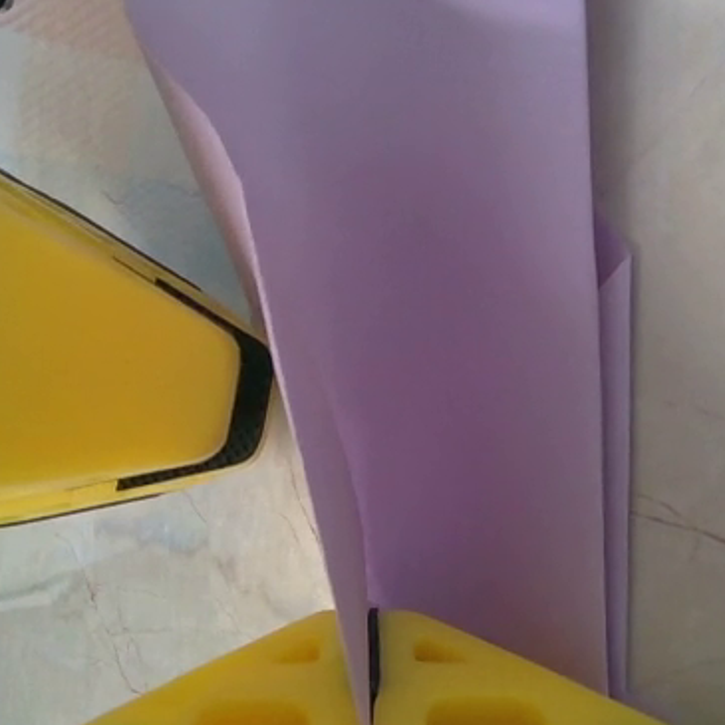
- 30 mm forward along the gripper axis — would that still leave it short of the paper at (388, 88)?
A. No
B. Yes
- B
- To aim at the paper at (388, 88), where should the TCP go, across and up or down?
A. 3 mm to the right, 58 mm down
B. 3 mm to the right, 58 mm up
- B
